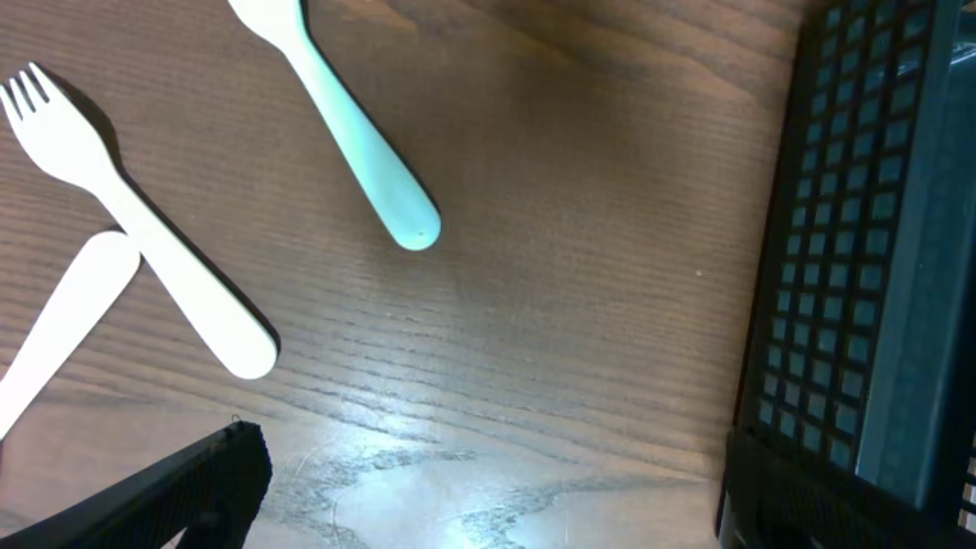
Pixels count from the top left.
If the white handle near [102, 267] were nudged slightly leftward in the image, would it get farther sideways from the pale blue handle near [401, 203]?
A: no
B: yes
B

Poking the white handle near [102, 267] so it moves toward the image's vertical centre line: left or right side?
A: left
B: right
A

